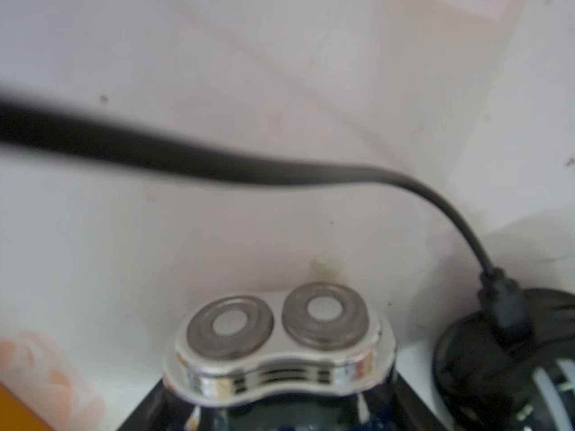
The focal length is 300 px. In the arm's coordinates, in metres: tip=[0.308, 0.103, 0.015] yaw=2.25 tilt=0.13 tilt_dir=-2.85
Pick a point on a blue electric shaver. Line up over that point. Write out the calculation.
Blue electric shaver: pixel (279, 360)
Going straight down, the gripper lands at: (281, 356)
Offset right in the picture ≈ -0.002 m
Offset up in the picture ≈ 0.029 m
Picture right, in the arm's axes = (cos(yaw), sin(yaw)) = (cos(2.25), sin(2.25)) = (-0.628, 0.778)
Picture up, in the arm's axes = (-sin(yaw), cos(yaw)) = (-0.778, -0.628)
Move = offset right * picture right + offset up * picture up = -0.002 * (-0.628, 0.778) + 0.029 * (-0.778, -0.628) = (-0.021, -0.020) m
Goal = tip + move = (0.308, 0.103) + (-0.021, -0.020) = (0.287, 0.083) m
Length of the move = sqrt((-0.021)^2 + (-0.020)^2) = 0.029 m
Already lined up (within 0.02 m)? 0.029 >= 0.02, so no
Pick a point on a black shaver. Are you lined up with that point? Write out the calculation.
Black shaver: pixel (557, 369)
Going straight down, the gripper lands at: (281, 356)
Offset right in the picture ≈ 0.066 m
Offset up in the picture ≈ 0.021 m, after correcting for the viewing angle (in raw pixels, the point is below the landing spot)
Picture right, in the arm's axes = (cos(yaw), sin(yaw)) = (cos(2.25), sin(2.25)) = (-0.628, 0.778)
Picture up, in the arm's axes = (-sin(yaw), cos(yaw)) = (-0.778, -0.628)
Move = offset right * picture right + offset up * picture up = 0.066 * (-0.628, 0.778) + 0.021 * (-0.778, -0.628) = (-0.058, 0.038) m
Goal = tip + move = (0.308, 0.103) + (-0.058, 0.038) = (0.250, 0.141) m
Length of the move = sqrt((-0.058)^2 + 0.038^2) = 0.069 m
Lined up (within 0.02 m)? 0.069 >= 0.02, so no
